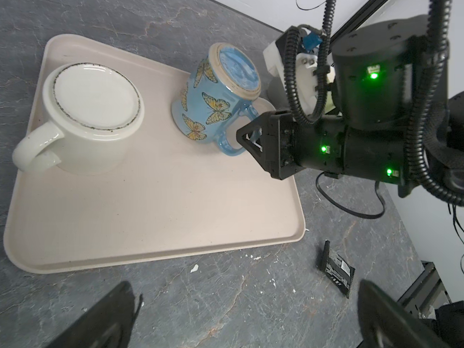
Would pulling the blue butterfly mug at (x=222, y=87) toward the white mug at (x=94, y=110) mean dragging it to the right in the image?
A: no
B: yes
A
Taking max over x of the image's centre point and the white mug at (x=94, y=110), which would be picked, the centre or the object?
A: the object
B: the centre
B
